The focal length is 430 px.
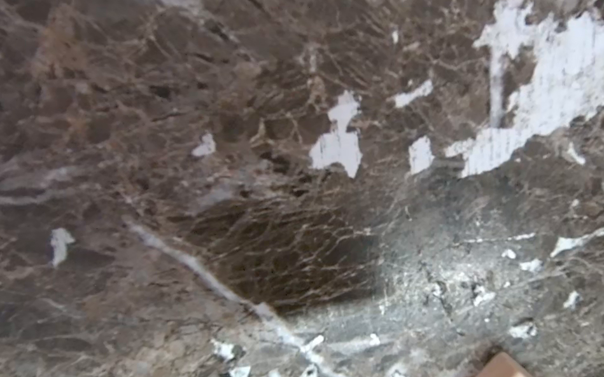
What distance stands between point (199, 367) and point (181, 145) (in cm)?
6.4

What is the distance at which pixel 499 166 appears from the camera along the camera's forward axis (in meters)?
0.12

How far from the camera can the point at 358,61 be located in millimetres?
119

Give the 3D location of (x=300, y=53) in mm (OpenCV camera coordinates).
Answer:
(1, -33, 120)

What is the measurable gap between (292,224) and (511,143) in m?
0.07

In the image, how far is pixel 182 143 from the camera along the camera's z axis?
12.5cm

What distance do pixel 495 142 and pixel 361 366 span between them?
0.08 m

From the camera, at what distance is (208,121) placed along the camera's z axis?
12.4 cm

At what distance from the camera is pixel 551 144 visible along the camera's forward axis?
0.12 metres

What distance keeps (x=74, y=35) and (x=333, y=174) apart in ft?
0.23

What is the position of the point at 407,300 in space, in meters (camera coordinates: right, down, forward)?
(0.034, 0.034, 0.132)

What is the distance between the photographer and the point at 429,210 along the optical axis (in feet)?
0.41

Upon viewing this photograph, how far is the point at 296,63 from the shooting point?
0.395 ft

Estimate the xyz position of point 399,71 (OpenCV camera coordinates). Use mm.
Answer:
(27, -30, 119)

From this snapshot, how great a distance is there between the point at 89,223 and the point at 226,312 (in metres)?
0.04

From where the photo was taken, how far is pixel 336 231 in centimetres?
12.8

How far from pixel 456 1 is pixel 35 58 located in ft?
0.35

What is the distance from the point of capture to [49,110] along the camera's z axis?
125 mm
